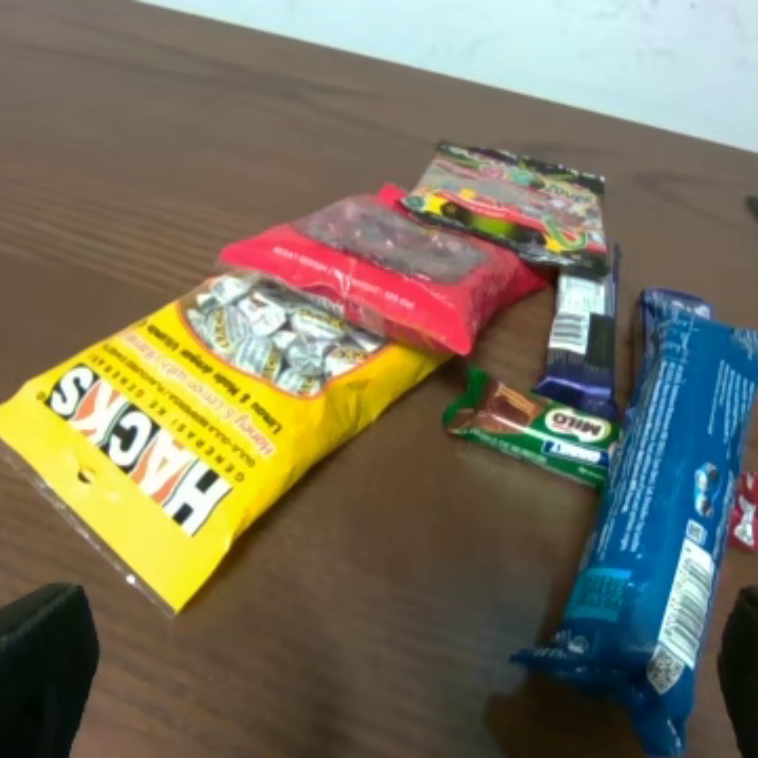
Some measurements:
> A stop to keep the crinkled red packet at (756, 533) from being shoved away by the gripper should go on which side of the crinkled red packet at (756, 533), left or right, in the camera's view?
right
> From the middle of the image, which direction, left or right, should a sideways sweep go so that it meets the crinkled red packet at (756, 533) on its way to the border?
right
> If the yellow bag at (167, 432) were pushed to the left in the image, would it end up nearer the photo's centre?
no
